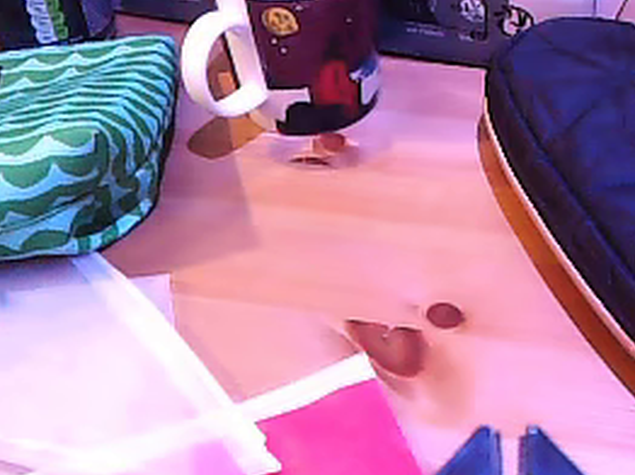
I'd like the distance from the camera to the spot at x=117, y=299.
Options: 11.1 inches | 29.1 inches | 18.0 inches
18.0 inches

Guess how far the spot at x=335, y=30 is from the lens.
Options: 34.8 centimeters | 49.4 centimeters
49.4 centimeters

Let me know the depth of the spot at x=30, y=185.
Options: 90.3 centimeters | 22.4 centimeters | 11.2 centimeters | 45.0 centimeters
45.0 centimeters

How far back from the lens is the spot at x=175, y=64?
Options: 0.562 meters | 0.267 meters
0.562 meters

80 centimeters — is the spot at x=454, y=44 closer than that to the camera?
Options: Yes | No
Yes

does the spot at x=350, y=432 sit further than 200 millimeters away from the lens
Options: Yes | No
Yes

